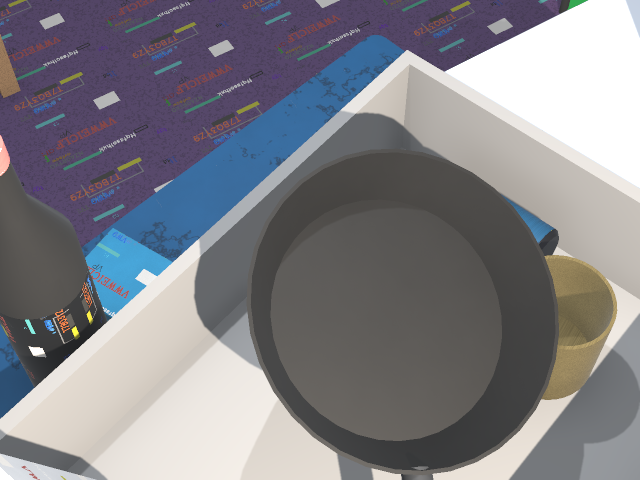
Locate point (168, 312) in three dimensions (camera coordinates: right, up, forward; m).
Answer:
(-0.120, -0.057, 0.827)

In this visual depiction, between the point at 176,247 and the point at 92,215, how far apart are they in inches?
42.14

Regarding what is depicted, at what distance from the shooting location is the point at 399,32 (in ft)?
7.395

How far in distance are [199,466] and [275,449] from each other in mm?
63

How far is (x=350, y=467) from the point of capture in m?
0.843

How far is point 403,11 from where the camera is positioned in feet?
7.511

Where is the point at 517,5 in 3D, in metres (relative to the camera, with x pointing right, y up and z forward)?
(0.434, 0.516, 2.298)

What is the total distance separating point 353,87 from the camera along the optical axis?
1.073 meters

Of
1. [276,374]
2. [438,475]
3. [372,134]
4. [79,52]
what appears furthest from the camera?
[79,52]

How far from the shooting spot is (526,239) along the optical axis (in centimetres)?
79.9

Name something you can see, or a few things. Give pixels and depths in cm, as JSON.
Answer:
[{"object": "pan", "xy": [402, 312], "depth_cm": 79.5}]

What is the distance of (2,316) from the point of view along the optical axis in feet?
2.490

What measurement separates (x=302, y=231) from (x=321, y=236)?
0.015 m

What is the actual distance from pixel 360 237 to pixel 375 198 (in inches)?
1.36

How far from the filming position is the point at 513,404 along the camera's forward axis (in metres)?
0.771

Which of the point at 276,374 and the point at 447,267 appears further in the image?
the point at 447,267

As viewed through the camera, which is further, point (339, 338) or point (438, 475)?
point (438, 475)

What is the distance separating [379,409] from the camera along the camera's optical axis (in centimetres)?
76.9
